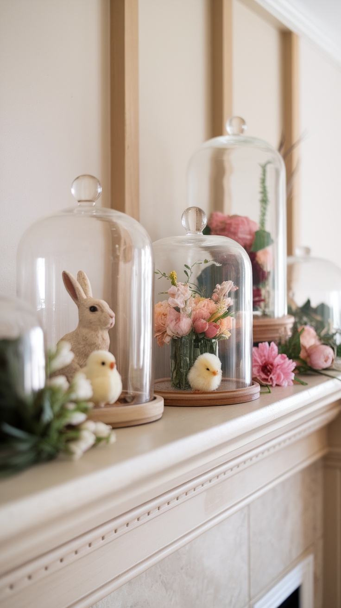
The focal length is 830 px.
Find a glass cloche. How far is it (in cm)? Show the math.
Position in the image: (93, 286)
Opposite edges: (72, 186), (139, 403)
Size in pixels = sqrt((139 - 72)**2 + (403 - 186)**2) = 227 px
Physical size ~ 29.9 cm
Distance = focal length * physical size / size in pixels = 830 * 29.9 / 227 = 109.3 cm
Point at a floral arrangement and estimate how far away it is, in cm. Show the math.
Position in the image: (251, 243)
Opposite edges: (261, 165), (264, 313)
Size in pixels = sqrt((264 - 261)**2 + (313 - 165)**2) = 148 px
Physical size ~ 25.2 cm
Distance = focal length * physical size / size in pixels = 830 * 25.2 / 148 = 141.3 cm
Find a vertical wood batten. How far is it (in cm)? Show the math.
Position in the image: (291, 134)
Opposite edges: (289, 31), (291, 254)
Size in pixels = sqrt((291 - 289)**2 + (254 - 31)**2) = 223 px
Physical size ~ 51.7 cm
Distance = focal length * physical size / size in pixels = 830 * 51.7 / 223 = 192.4 cm
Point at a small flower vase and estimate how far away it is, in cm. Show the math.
Position in the image: (187, 357)
Opposite edges: (171, 385), (199, 337)
Size in pixels = sqrt((199 - 171)**2 + (385 - 337)**2) = 56 px
Physical size ~ 7.7 cm
Distance = focal length * physical size / size in pixels = 830 * 7.7 / 56 = 114.1 cm
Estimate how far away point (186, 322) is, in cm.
115.5
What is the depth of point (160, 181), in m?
1.466
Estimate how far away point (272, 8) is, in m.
1.806
